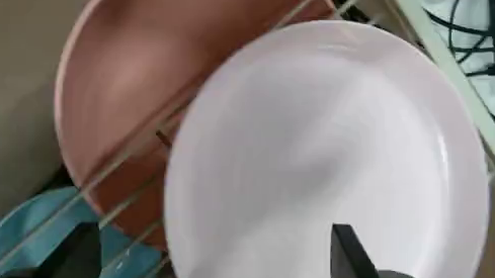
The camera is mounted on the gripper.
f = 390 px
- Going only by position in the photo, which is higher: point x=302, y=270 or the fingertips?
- In the photo, the fingertips appear higher than point x=302, y=270.
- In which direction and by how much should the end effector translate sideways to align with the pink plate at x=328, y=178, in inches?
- 2.2 inches to the right.
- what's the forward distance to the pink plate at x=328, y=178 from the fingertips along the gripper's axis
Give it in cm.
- Roughly 6.4 centimeters ahead of the tips.
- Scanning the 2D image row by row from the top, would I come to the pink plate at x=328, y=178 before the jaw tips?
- Yes.
